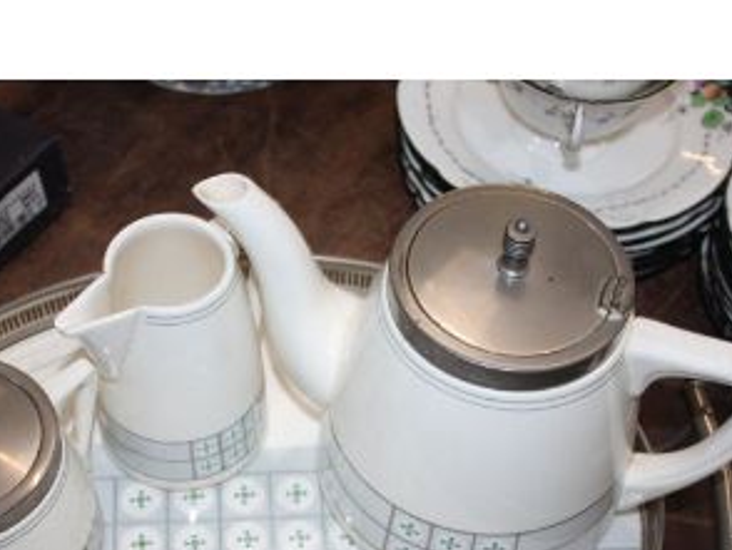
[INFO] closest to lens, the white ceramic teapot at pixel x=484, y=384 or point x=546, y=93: the white ceramic teapot at pixel x=484, y=384
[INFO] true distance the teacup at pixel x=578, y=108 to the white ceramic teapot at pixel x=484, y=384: 11 inches
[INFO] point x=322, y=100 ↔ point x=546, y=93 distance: 7 inches
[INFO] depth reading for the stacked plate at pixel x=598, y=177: 41 inches
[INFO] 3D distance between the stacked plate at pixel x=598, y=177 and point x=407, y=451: 11 inches
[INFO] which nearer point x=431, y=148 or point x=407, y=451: point x=407, y=451
